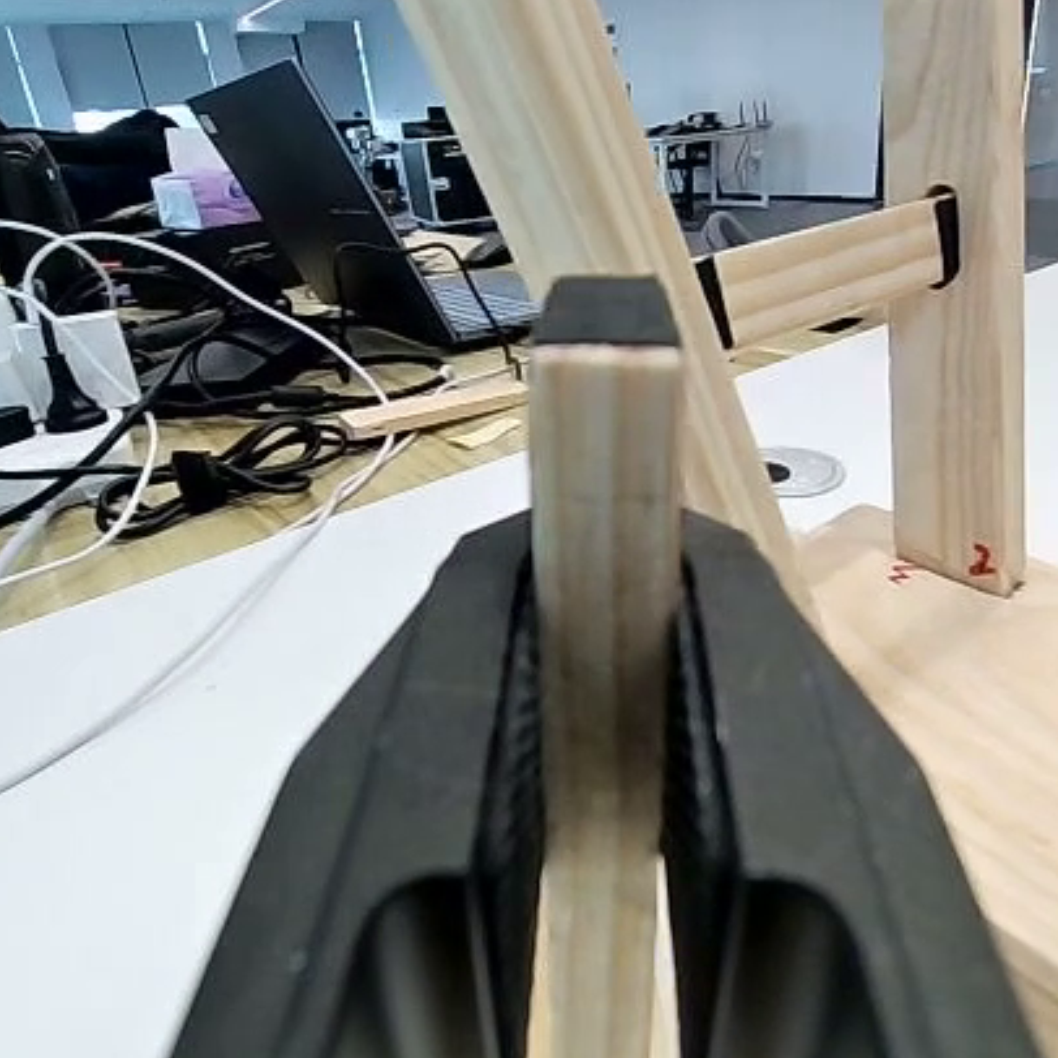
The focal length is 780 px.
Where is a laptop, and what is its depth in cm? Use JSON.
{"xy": [267, 123], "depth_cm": 67.5}
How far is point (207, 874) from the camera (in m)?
0.212
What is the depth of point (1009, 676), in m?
0.215
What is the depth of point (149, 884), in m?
0.210
